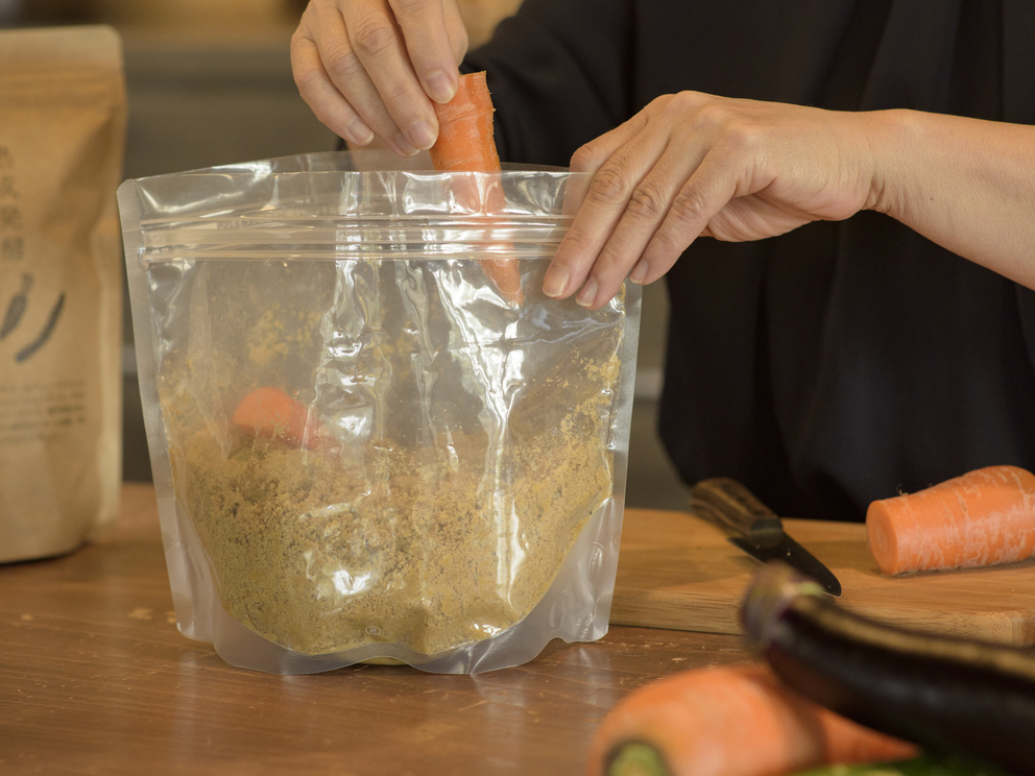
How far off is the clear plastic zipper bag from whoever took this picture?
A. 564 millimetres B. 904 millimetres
B. 904 millimetres
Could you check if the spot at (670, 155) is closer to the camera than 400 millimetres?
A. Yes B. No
B. No
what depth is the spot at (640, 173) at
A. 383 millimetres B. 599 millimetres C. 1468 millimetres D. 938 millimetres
D. 938 millimetres
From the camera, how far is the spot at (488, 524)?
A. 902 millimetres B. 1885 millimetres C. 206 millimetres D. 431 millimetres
A. 902 millimetres
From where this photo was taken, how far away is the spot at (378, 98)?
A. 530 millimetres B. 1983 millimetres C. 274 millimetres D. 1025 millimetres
D. 1025 millimetres
